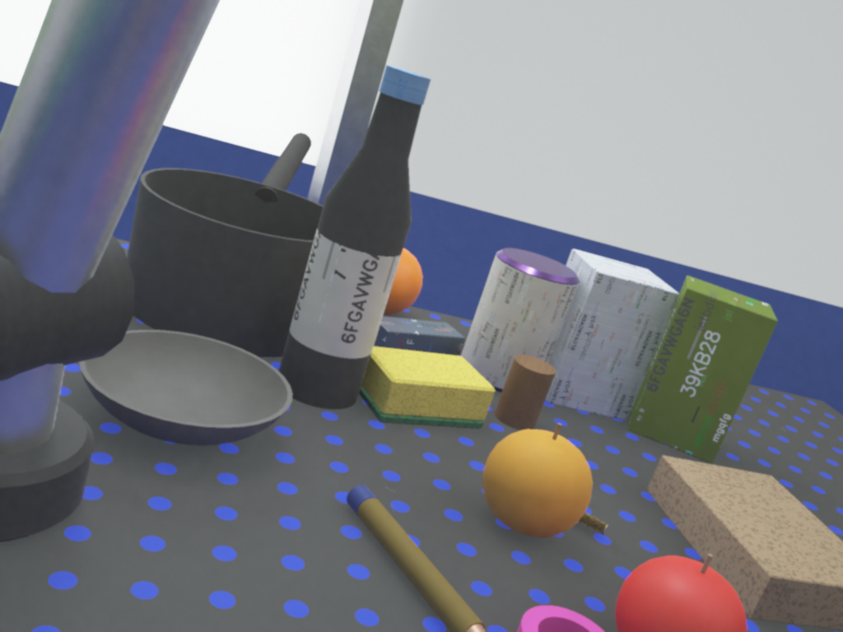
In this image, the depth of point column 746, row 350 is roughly 684 millimetres.
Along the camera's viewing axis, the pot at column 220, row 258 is 600 millimetres out.
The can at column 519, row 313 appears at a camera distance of 695 millimetres.
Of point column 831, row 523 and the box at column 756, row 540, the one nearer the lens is the box at column 756, row 540.
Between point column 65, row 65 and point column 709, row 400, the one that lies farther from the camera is point column 709, row 400.
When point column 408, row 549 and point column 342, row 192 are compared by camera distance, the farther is point column 342, row 192.
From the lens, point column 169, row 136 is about 4595 millimetres away.
